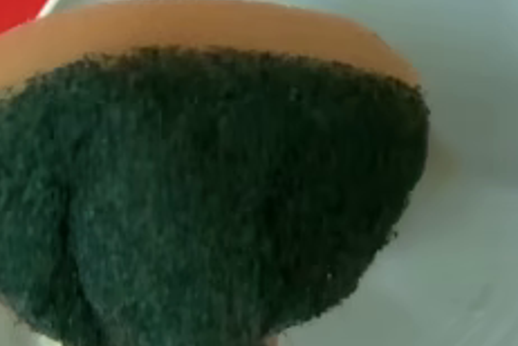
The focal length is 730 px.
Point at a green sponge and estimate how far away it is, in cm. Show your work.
Position in the image: (164, 192)
Edge pixels: (61, 67), (334, 304)
Apparent span = sqrt((334 - 61)**2 + (304 - 67)**2) = 362 px
True span ~ 3.9 cm
Distance from the camera = focal length * true span / apparent span = 730 * 3.9 / 362 = 7.9 cm
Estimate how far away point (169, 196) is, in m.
0.074
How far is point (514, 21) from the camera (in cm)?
16.5
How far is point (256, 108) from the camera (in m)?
0.074
